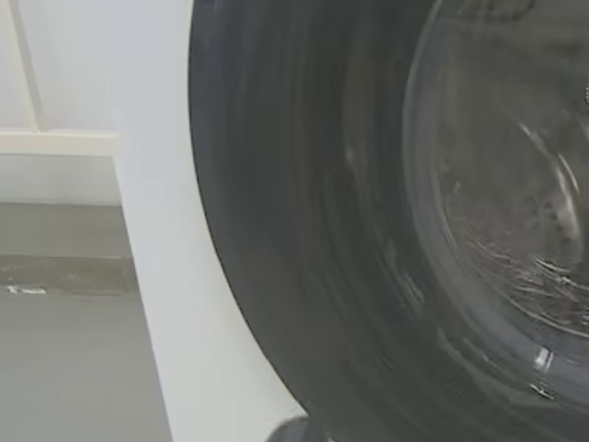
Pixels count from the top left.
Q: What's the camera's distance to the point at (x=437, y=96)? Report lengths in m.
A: 0.390 metres
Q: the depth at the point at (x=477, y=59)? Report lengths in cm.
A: 38.4 centimetres
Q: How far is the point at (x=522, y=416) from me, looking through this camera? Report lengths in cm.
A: 40.0 centimetres
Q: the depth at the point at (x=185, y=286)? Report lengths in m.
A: 0.446 metres
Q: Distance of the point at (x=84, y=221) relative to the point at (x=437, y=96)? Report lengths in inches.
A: 47.7 inches
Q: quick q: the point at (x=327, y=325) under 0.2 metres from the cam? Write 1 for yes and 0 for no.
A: 0
